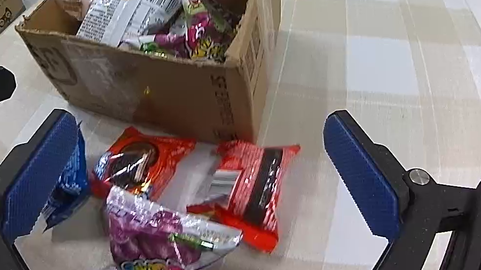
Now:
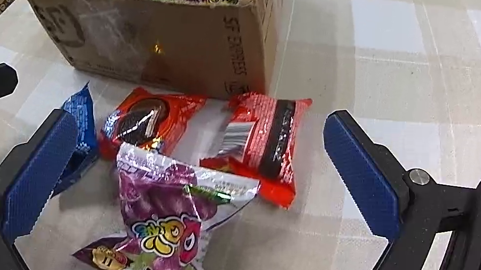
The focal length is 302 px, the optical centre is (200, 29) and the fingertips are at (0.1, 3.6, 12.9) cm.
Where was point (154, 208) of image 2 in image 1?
[141, 250]
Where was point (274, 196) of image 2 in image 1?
[258, 242]
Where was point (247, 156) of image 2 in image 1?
[232, 204]
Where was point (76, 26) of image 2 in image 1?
[68, 67]
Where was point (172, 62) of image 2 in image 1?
[162, 108]
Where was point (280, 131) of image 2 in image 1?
[265, 180]
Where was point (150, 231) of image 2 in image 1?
[138, 269]
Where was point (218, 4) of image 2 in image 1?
[205, 63]
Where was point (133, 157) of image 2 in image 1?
[123, 201]
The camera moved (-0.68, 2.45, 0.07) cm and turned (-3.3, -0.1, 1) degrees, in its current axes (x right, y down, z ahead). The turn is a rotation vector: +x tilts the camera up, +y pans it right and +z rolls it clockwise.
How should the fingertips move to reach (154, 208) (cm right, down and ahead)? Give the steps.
In image 1: (141, 250)
Lens distortion: too large to triangulate
Estimated depth ≈ 15.9 cm
Right of the camera ≈ -2.8 cm
Down from the camera ≈ 10.9 cm
Offset = (right, down, depth) - fingertips = (-2.8, 10.9, 15.9) - (0.1, 3.6, 12.9) = (-2.9, 7.3, 3.0) cm
Between the fingers? no
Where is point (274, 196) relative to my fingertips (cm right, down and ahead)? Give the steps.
In image 1: (258, 242)
Lens distortion: too large to triangulate
Estimated depth ≈ 17.4 cm
Right of the camera ≈ 4.9 cm
Down from the camera ≈ 11.1 cm
Offset = (right, down, depth) - fingertips = (4.9, 11.1, 17.4) - (0.1, 3.6, 12.9) = (4.8, 7.5, 4.5) cm
Between the fingers? no
